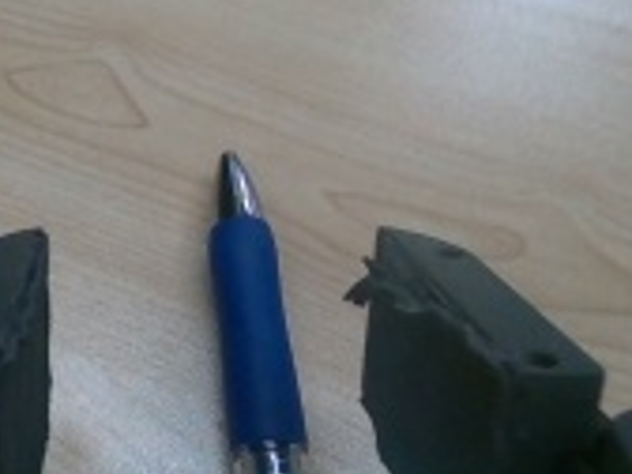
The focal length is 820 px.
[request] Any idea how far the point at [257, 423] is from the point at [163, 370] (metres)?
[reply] 0.020 metres.
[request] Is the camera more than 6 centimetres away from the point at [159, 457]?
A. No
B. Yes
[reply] B. Yes
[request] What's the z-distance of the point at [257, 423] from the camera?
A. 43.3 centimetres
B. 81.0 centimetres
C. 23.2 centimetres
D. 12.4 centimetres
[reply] D. 12.4 centimetres
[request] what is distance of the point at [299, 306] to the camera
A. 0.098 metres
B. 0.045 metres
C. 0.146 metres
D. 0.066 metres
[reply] C. 0.146 metres
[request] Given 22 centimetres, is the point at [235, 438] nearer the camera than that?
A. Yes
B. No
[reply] A. Yes
